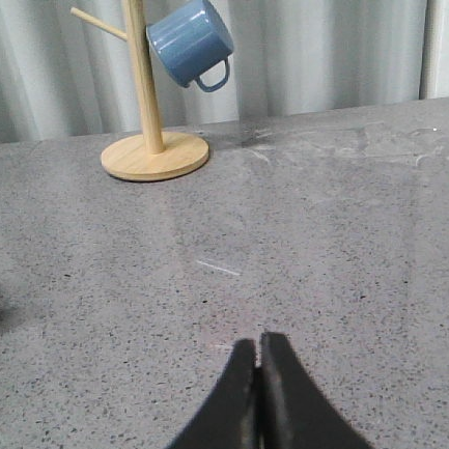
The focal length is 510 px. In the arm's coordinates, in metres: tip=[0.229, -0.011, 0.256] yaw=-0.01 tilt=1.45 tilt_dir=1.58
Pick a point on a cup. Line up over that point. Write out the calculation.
Cup: at (191, 40)
Spot straight below the gripper: below the image
Gap right in the image: about -0.057 m
Gap up in the image: about 0.445 m
Image right, in the arm's axes = (cos(yaw), sin(yaw)) = (cos(-0.01), sin(-0.01)) = (1.000, -0.010)
Image up, in the arm's axes = (-sin(yaw), cos(yaw)) = (0.010, 1.000)
Move = gap right * image right + gap up * image up = -0.057 * (1.000, -0.010) + 0.445 * (0.010, 1.000) = (-0.053, 0.446) m
New position = tip + move = (0.229, -0.011) + (-0.053, 0.446) = (0.176, 0.435) m
Length of the move = sqrt((-0.053)^2 + 0.446^2) = 0.449 m
Lined up already (within 0.02 m)? 0.449 >= 0.02, so no
